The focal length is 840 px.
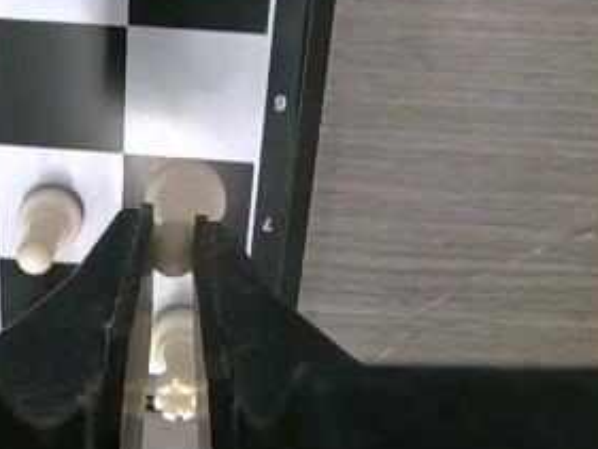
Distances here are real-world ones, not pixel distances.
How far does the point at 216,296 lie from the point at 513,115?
0.13m

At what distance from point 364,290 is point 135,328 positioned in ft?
0.43

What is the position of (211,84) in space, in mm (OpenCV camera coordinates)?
(-20, -32, 190)

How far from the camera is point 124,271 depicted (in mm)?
114

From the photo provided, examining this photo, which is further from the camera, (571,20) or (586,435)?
(571,20)

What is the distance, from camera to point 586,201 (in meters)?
0.23

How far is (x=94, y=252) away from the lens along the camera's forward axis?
12.3cm

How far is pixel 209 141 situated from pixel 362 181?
0.05 meters

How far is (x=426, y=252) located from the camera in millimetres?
234

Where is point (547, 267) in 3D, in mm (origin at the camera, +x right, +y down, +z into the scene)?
(67, 11, 239)

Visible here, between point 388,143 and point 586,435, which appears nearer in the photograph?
point 586,435

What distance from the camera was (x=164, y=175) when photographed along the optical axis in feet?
0.52

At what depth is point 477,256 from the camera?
0.24 m

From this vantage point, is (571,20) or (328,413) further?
(571,20)

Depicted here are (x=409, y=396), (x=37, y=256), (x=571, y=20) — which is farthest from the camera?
(x=571, y=20)

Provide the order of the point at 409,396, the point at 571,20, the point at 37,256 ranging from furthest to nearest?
the point at 571,20 → the point at 37,256 → the point at 409,396

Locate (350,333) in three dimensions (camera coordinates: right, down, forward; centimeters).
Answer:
(1.4, 3.0, 24.5)

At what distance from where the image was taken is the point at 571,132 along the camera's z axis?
0.724ft

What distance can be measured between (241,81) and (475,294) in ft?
0.31

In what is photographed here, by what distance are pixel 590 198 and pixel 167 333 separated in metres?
0.12

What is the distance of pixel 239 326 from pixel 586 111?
150 millimetres

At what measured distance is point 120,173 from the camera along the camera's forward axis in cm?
19.8

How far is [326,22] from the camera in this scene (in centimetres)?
18.7
